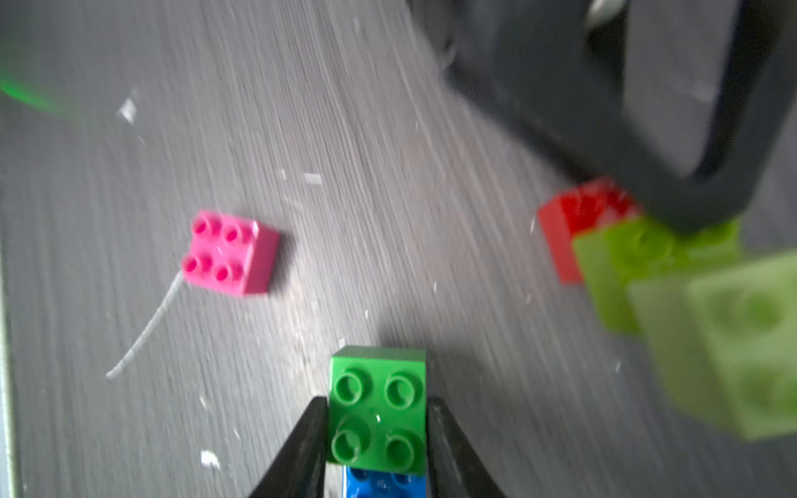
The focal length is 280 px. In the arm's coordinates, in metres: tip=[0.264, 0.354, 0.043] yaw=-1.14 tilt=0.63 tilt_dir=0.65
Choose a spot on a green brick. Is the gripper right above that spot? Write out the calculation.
Green brick: pixel (377, 384)
Spot straight below the gripper: (388, 410)
Gap right in the image ~ -0.002 m
Gap up in the image ~ 0.011 m
Image right, in the arm's axes = (cos(yaw), sin(yaw)) = (cos(-1.14), sin(-1.14)) = (0.418, -0.909)
Image up, in the arm's axes = (-sin(yaw), cos(yaw)) = (0.909, 0.418)
Move = gap right * image right + gap up * image up = -0.002 * (0.418, -0.909) + 0.011 * (0.909, 0.418) = (0.009, 0.006) m
Goal = tip + move = (0.264, 0.354) + (0.009, 0.006) = (0.273, 0.360) m
Distance to move = sqrt(0.009**2 + 0.006**2) = 0.011 m
Lined up (within 0.02 m)? 0.011 < 0.02, so yes
